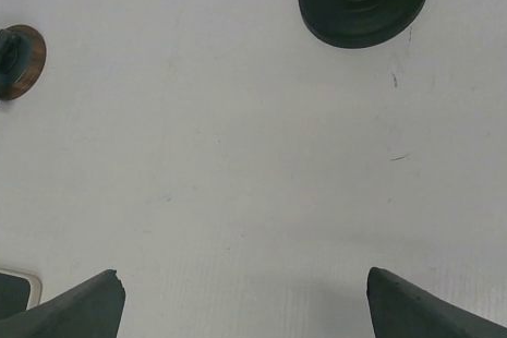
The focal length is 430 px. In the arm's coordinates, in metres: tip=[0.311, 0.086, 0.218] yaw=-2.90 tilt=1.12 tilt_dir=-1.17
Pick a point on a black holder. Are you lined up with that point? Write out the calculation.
Black holder: pixel (358, 3)
Spot straight below the gripper: (325, 300)
Offset right in the picture ≈ 0.039 m
Offset up in the picture ≈ 0.248 m
Picture right, in the arm's axes = (cos(yaw), sin(yaw)) = (cos(-2.90), sin(-2.90)) = (-0.971, -0.239)
Picture up, in the arm's axes = (-sin(yaw), cos(yaw)) = (0.239, -0.971)
Move = offset right · picture right + offset up · picture up = 0.039 · (-0.971, -0.239) + 0.248 · (0.239, -0.971) = (0.021, -0.250) m
Target = tip + move = (0.311, 0.086) + (0.021, -0.250) = (0.332, -0.164) m
Distance to move = √(0.021² + (-0.250)²) = 0.251 m
Lined up (within 0.02 m)? 0.251 ≥ 0.02, so no
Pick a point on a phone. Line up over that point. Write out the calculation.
Phone: pixel (5, 293)
Spot straight below the gripper: (325, 300)
Offset right in the picture ≈ -0.319 m
Offset up in the picture ≈ 0.010 m
Picture right, in the arm's axes = (cos(yaw), sin(yaw)) = (cos(-2.90), sin(-2.90)) = (-0.971, -0.239)
Picture up, in the arm's axes = (-sin(yaw), cos(yaw)) = (0.239, -0.971)
Move = offset right · picture right + offset up · picture up = -0.319 · (-0.971, -0.239) + 0.010 · (0.239, -0.971) = (0.312, 0.067) m
Target = tip + move = (0.311, 0.086) + (0.312, 0.067) = (0.623, 0.153) m
Distance to move = √(0.312² + 0.067²) = 0.319 m
Lined up before the move (within 0.02 m)? 0.319 ≥ 0.02, so no
